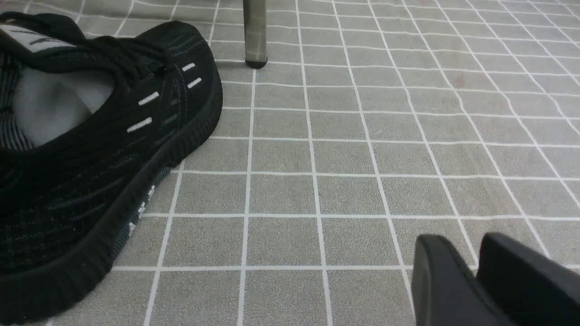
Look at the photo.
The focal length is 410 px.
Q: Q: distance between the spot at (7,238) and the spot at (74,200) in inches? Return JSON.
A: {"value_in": 1.6}
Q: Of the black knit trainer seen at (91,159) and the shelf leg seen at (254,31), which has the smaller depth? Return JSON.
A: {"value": "black knit trainer"}
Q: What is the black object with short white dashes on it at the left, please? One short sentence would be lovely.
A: It is a black shoe.
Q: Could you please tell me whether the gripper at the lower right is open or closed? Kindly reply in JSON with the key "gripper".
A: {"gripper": "open"}
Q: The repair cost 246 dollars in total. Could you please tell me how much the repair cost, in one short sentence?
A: The repair cost 246 dollars.
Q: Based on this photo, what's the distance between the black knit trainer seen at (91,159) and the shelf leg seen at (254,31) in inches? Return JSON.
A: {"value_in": 8.7}
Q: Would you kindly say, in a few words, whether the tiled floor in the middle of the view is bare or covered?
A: Bare
